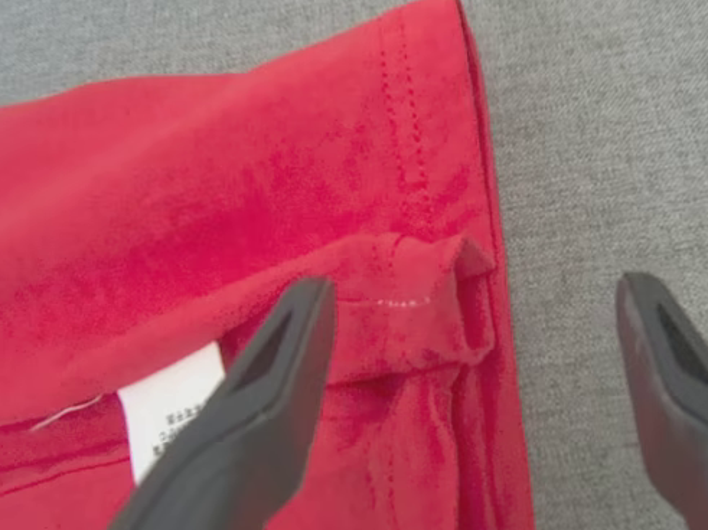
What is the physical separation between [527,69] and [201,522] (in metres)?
0.127

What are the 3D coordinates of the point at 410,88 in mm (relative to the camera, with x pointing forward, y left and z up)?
(151, -12, 37)

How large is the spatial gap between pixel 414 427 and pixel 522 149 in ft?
0.216

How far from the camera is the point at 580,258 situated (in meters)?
0.143

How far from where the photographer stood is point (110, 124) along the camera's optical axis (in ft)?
0.590

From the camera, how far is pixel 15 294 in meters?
0.171

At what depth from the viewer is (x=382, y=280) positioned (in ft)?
0.455

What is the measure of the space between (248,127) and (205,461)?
94mm

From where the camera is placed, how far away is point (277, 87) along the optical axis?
0.159 metres

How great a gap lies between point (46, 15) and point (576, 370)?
6.95 inches

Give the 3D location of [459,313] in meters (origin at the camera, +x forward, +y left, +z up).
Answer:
(0.137, -0.020, -0.009)

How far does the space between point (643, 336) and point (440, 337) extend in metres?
0.051

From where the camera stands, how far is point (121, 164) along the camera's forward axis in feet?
0.548

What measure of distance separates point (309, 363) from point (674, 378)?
1.89 inches

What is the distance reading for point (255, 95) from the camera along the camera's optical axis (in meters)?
0.159

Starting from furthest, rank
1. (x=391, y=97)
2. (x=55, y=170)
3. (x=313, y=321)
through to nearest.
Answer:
(x=55, y=170) → (x=391, y=97) → (x=313, y=321)

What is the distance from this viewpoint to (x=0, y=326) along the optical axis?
6.76 inches

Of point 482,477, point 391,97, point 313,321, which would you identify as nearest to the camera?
point 313,321

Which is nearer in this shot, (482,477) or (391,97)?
(482,477)

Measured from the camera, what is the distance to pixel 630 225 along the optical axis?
0.464 feet

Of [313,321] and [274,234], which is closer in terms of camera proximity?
[313,321]

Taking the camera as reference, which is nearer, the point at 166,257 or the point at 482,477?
the point at 482,477

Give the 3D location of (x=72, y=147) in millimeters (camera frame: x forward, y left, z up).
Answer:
(183, 65, 28)
